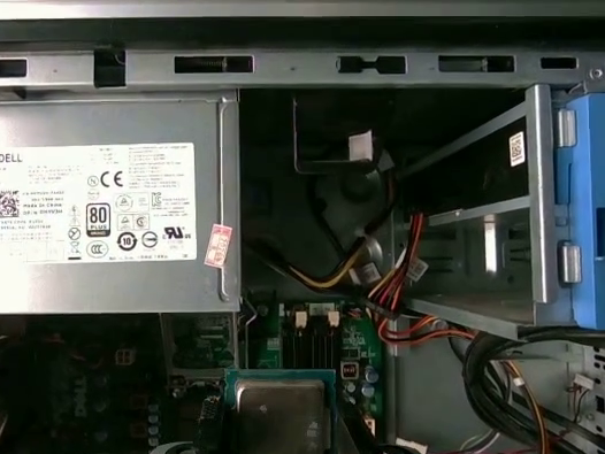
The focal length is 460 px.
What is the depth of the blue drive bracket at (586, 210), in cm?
16.0
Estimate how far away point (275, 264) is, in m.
0.290
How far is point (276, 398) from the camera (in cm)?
15.2
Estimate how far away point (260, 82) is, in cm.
15.7
